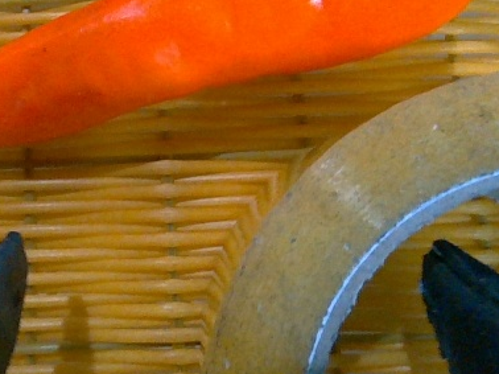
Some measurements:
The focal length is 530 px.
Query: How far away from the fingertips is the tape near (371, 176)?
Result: Something like 3.6 cm.
